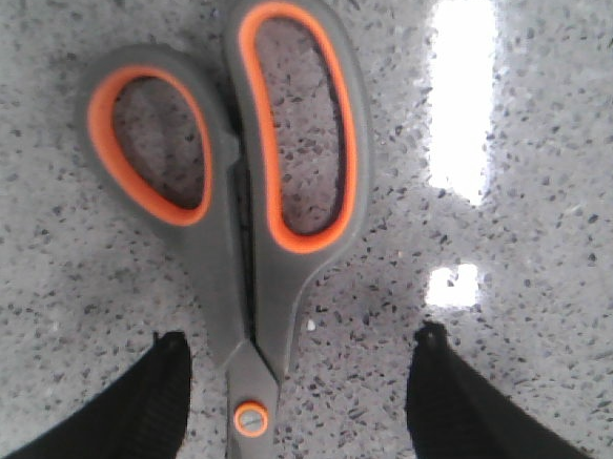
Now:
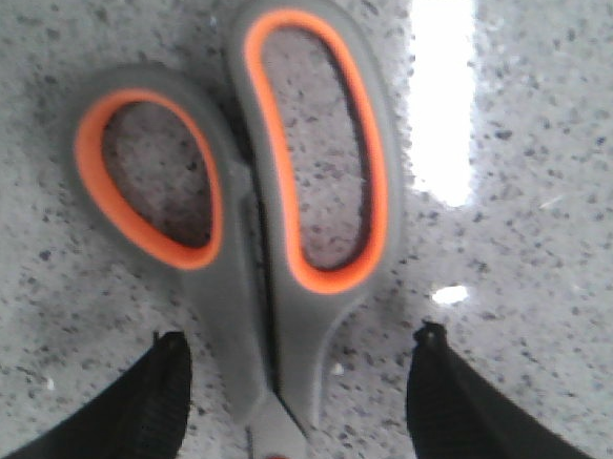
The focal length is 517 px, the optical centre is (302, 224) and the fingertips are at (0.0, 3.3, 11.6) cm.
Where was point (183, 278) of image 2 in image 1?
[176, 235]
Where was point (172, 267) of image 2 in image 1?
[167, 224]
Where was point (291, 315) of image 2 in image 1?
[268, 271]
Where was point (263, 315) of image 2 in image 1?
[245, 272]
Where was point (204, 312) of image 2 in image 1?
[193, 266]
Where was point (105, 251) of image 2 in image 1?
[110, 208]
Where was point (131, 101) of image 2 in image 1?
[140, 76]
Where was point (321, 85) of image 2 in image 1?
[306, 70]
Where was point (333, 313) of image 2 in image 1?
[307, 272]
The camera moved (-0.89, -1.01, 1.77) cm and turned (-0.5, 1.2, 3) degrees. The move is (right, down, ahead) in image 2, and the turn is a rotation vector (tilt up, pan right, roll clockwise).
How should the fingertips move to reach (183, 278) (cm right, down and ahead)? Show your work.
Match in image 1: (176, 235)
Lens distortion: small
Corrected for the turn = (176, 235) rotated by (0.5, -1.2, -3) degrees = (165, 237)
Shift in y = 237 - 278 = -41 px
Pixels from centre = 237 - 224 = 13 px
Depth = (focal length * move down - pixels from centre * move ahead) / shift = (517 * (-1.01) - 13 * 1.77) / (-41) = (-522.17 - 23.01) / (-41) = -545.18 / (-41) = 13.3 cm
Right of the camera = (x - centre x) * depth / focal length = (183 - 302) * 13.3 / 517 = -3.1 cm
Down from the camera = (y - centre y) * depth / focal length = (278 - 224) * 13.3 / 517 = 1.4 cm
From the fingertips = (right, down, depth) - fingertips = (-3.1, 1.4, 13.3) - (0.0, 3.3, 11.6) = (-3.1, -1.9, 1.7) cm
Would closing now pinch that exact spot? no
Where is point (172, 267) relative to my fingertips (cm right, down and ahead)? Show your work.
Match in image 1: (167, 224)
Lens distortion: small
Corrected for the turn = (167, 224) rotated by (0.5, -1.2, -3) degrees = (155, 227)
Shift in y = 227 - 267 = -40 px
Pixels from centre = 227 - 224 = 3 px
Depth = (focal length * move down - pixels from centre * move ahead) / shift = (517 * (-1.01) - 3 * 1.77) / (-40) = (-522.17 - 5.31) / (-40) = -527.48 / (-40) = 13.2 cm
Right of the camera = (x - centre x) * depth / focal length = (172 - 302) * 13.2 / 517 = -3.3 cm
Down from the camera = (y - centre y) * depth / focal length = (267 - 224) * 13.2 / 517 = 1.1 cm
From the fingertips = (right, down, depth) - fingertips = (-3.3, 1.1, 13.2) - (0.0, 3.3, 11.6) = (-3.3, -2.2, 1.6) cm
Would closing now pinch that exact spot? no
